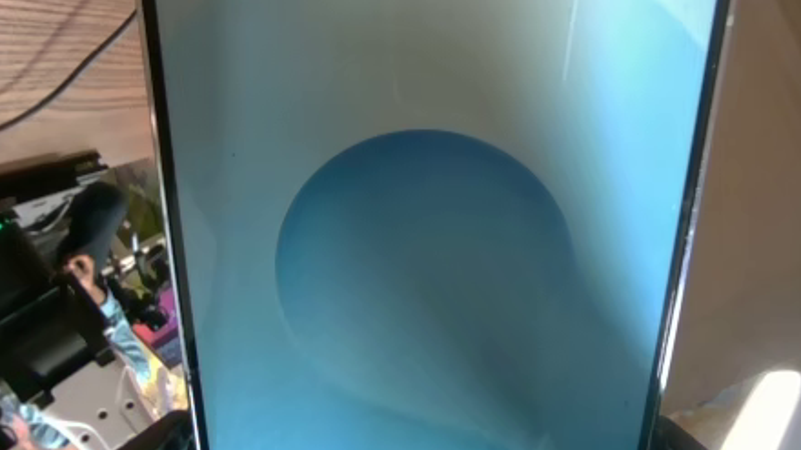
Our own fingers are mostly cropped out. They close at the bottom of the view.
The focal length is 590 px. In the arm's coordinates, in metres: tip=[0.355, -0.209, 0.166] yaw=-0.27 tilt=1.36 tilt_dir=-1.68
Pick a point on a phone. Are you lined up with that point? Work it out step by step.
Phone: at (434, 66)
Where the gripper would land if lowered straight down: (415, 444)
Offset right in the image ≈ 0.035 m
Offset up in the image ≈ 0.009 m
Image right, in the arm's axes = (cos(yaw), sin(yaw)) = (cos(-0.27), sin(-0.27)) = (0.964, -0.267)
Image up, in the arm's axes = (-sin(yaw), cos(yaw)) = (0.267, 0.964)
Move = offset right × image right + offset up × image up = 0.035 × (0.964, -0.267) + 0.009 × (0.267, 0.964) = (0.036, -0.001) m
Goal = tip + move = (0.355, -0.209) + (0.036, -0.001) = (0.391, -0.210) m
Length of the move = √(0.036² + (-0.001)²) = 0.036 m
Lined up (within 0.02 m)? 0.036 ≥ 0.02, so no
